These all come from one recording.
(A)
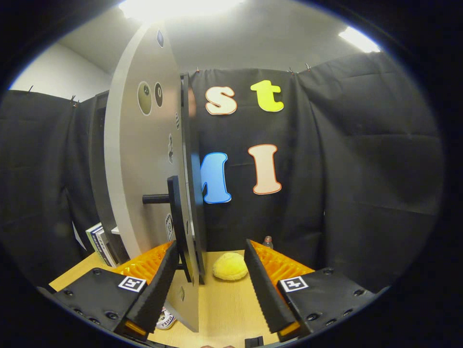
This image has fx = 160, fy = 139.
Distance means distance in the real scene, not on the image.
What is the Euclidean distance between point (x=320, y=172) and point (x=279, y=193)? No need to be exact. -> 23 centimeters
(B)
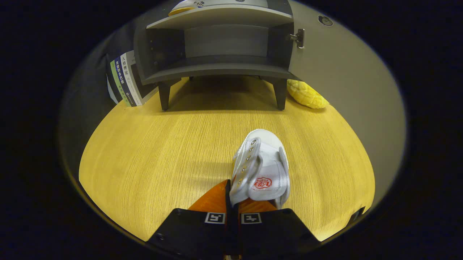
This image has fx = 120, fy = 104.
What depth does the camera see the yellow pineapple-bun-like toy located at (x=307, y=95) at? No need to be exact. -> 29 centimeters
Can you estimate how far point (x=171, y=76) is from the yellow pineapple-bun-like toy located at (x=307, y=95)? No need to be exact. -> 36 centimeters
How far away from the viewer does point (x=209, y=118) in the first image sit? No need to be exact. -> 60 centimeters
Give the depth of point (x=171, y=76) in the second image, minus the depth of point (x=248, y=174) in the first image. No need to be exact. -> -43 centimeters
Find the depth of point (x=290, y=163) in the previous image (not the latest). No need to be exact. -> 64 centimeters
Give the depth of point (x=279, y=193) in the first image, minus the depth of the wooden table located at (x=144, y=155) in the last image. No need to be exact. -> 44 centimeters
